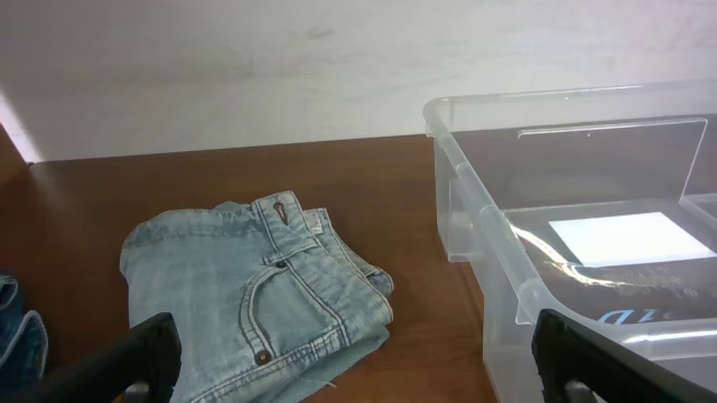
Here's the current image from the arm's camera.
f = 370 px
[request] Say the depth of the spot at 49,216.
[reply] 0.476m
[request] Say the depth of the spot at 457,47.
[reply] 0.550m
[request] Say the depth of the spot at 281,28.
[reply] 0.530m
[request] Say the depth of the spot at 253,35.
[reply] 0.533m
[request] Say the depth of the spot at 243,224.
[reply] 0.356m
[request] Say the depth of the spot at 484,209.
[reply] 0.196m
